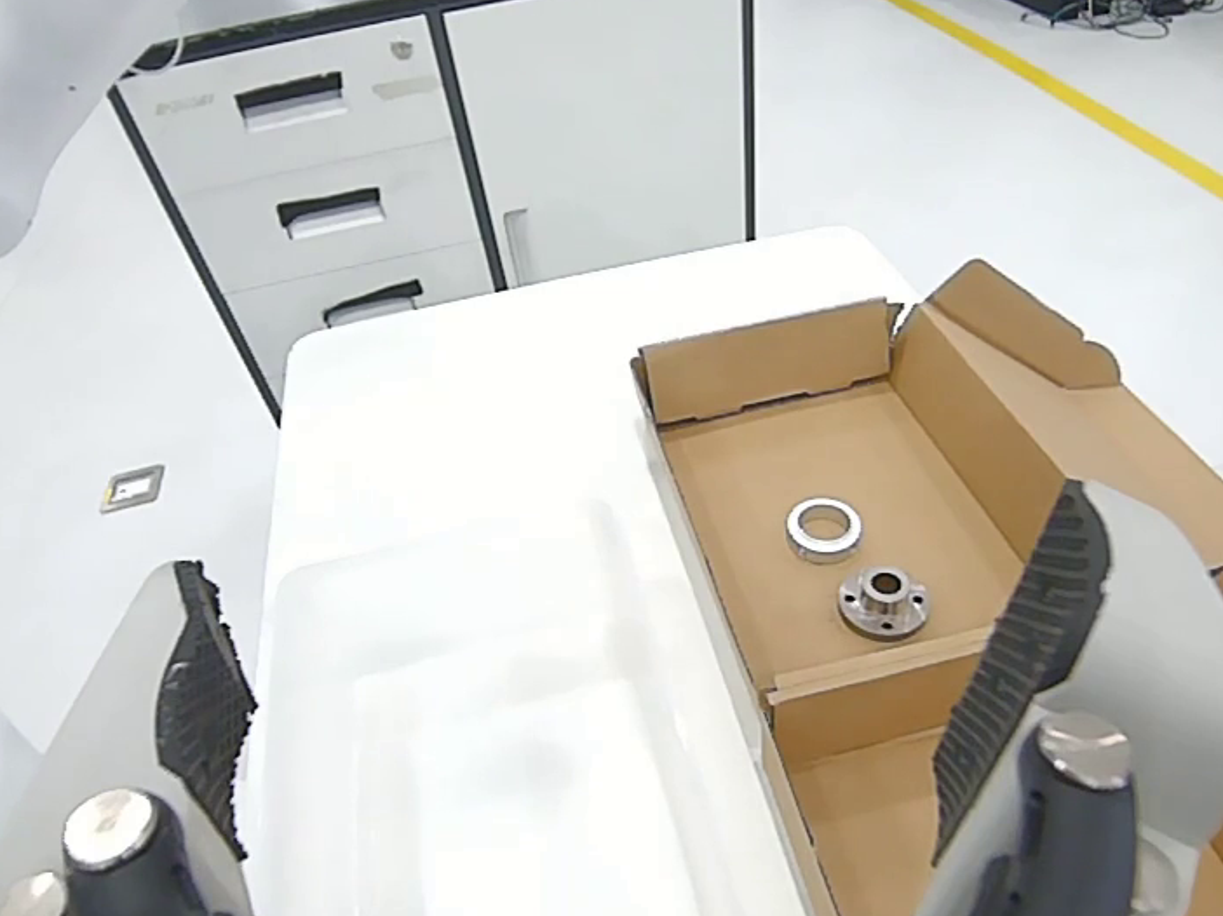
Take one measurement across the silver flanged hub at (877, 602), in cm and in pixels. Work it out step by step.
Actual size ≈ 5.6 cm
Edges: (838, 602), (927, 602)
Apparent size = 927 - 838 = 89 px
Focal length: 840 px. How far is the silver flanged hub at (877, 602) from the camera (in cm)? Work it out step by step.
Depth = focal length × actual size / apparent size = 840 × 5.6 / 89 = 52.9 cm
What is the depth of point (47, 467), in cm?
185.5
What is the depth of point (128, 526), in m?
1.69
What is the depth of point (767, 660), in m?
0.51
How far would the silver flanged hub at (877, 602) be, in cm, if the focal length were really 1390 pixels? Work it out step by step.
Depth = focal length × actual size / apparent size = 1390 × 5.6 / 89 = 87.5 cm
